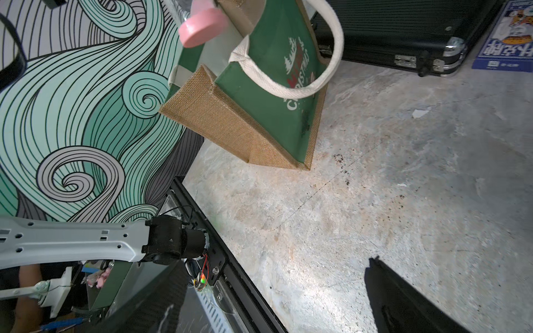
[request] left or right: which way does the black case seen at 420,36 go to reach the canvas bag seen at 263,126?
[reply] Left
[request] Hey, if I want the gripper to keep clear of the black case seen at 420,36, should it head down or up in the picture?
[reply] Down
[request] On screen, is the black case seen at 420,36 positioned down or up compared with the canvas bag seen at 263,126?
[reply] Up
